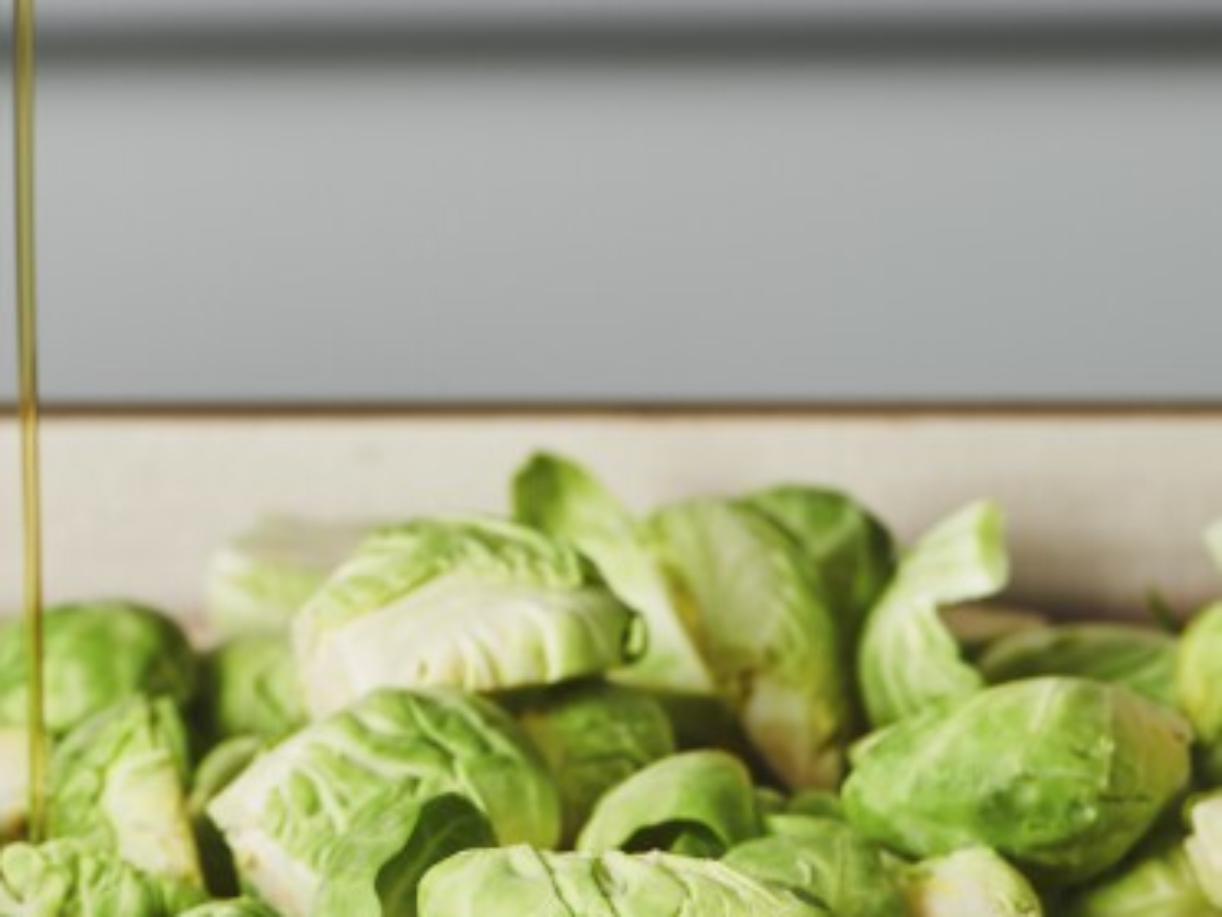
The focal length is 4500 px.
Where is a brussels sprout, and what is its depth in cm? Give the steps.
Pixel: (372, 774)
Endpoints: (218, 826), (530, 744)
Size in pixels = √((530 − 218)² + (826 − 744)²) = 323 px
Actual size ≈ 3.8 cm
Distance = focal length × actual size ÷ size in pixels = 4500 × 3.8 ÷ 323 = 52.9 cm
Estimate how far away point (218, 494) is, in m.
0.67
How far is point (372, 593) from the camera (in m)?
0.57
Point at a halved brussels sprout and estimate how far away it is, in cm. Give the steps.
Pixel: (1023, 777)
Endpoints: (842, 793), (1187, 760)
Size in pixels = √((1187 − 842)² + (793 − 760)²) = 347 px
Actual size ≈ 4.2 cm
Distance = focal length × actual size ÷ size in pixels = 4500 × 4.2 ÷ 347 = 54.5 cm
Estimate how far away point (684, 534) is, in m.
0.61
